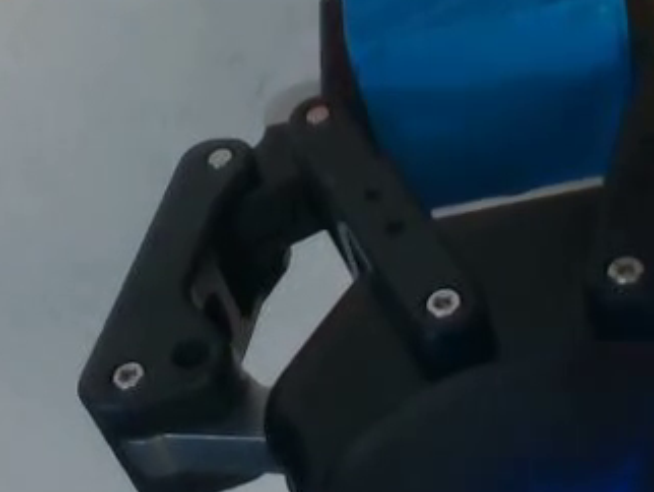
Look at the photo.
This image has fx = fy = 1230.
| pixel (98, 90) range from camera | 417 millimeters. |
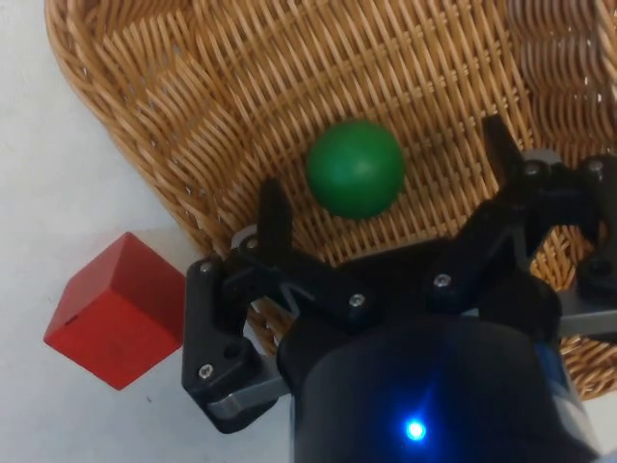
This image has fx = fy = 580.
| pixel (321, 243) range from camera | 314 millimeters. |
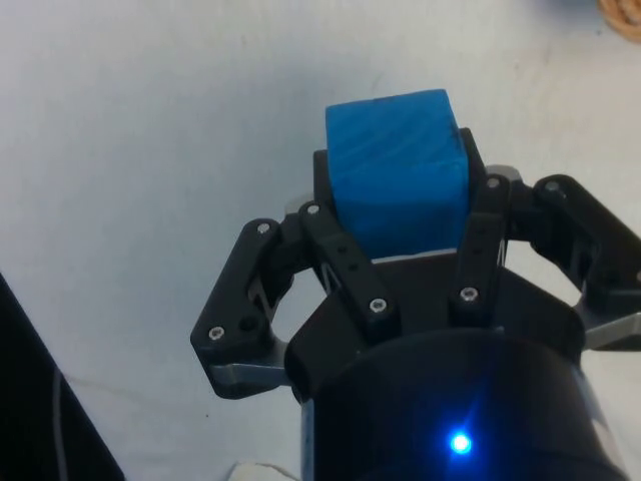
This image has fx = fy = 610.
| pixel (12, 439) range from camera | 683 millimeters. |
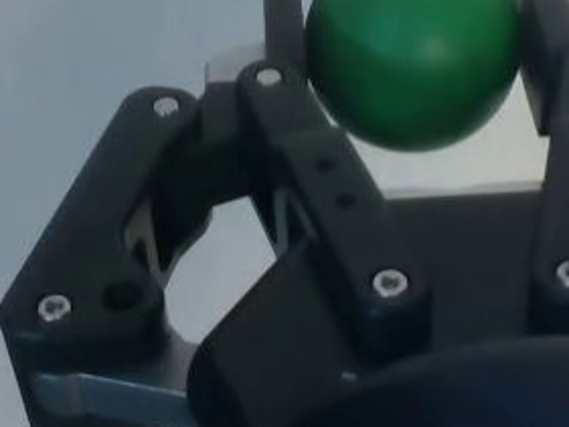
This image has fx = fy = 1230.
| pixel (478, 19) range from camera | 198 millimeters. |
